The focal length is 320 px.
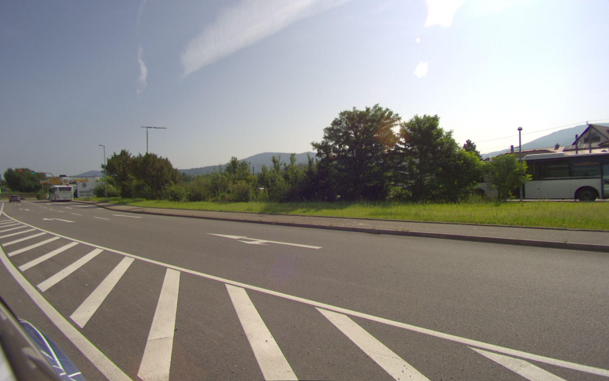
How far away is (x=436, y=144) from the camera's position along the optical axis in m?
20.2

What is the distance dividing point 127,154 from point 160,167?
18262 millimetres

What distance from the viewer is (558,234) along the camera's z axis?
8.74 metres

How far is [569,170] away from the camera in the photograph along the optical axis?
21.6 meters

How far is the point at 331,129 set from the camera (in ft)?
75.7

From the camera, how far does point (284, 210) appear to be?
1806cm

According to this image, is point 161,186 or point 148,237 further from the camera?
point 161,186

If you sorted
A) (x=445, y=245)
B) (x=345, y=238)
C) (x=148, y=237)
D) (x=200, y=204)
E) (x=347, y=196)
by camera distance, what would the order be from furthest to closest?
1. (x=200, y=204)
2. (x=347, y=196)
3. (x=148, y=237)
4. (x=345, y=238)
5. (x=445, y=245)

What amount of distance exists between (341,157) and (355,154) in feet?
3.25

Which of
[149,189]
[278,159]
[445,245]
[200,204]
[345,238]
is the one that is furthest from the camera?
[149,189]

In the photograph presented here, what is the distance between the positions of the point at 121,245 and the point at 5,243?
4.33 metres

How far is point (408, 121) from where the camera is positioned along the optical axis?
22032mm

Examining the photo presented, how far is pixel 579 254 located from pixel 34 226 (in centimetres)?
2134

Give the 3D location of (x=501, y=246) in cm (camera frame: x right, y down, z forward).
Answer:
(515, 141, 807)

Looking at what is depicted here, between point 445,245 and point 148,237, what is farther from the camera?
point 148,237

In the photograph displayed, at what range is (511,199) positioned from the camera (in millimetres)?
19197

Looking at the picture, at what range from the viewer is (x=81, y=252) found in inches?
329

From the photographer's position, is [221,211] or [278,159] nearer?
[221,211]

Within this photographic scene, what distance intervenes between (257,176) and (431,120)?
1889cm

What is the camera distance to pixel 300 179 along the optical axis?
2601 cm

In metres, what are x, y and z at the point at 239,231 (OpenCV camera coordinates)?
(-2.38, 1.61, 12.55)

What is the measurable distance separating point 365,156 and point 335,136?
286cm

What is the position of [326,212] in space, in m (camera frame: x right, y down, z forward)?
(1.38, 1.17, 16.32)
